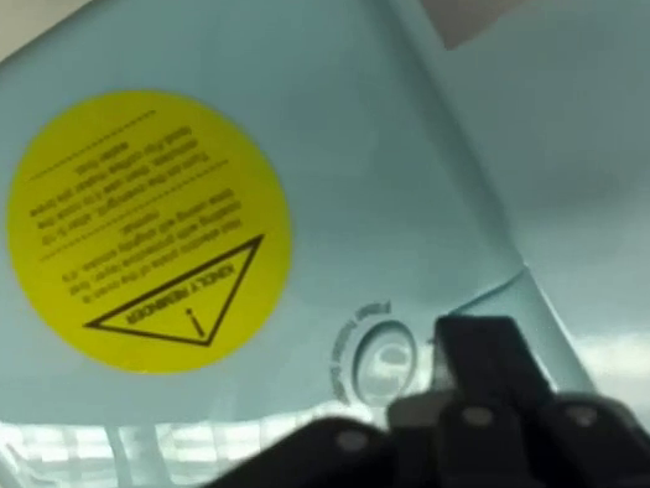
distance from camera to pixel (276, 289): 7.9 inches.
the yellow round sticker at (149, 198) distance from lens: 7.8 inches.
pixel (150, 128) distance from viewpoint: 7.7 inches.
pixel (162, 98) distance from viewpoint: 7.6 inches.
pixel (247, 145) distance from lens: 7.7 inches.
